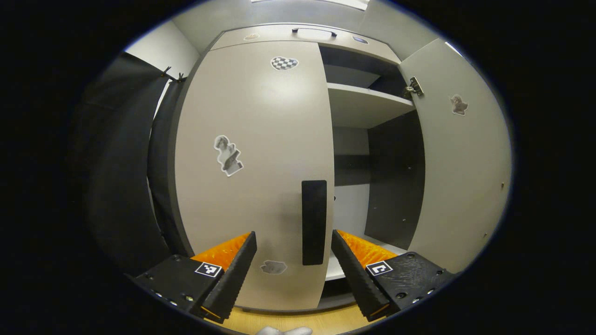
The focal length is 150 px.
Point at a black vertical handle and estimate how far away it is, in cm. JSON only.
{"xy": [314, 222], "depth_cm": 17.2}
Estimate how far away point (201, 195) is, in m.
0.186
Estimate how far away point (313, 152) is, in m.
0.205
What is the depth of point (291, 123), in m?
0.202
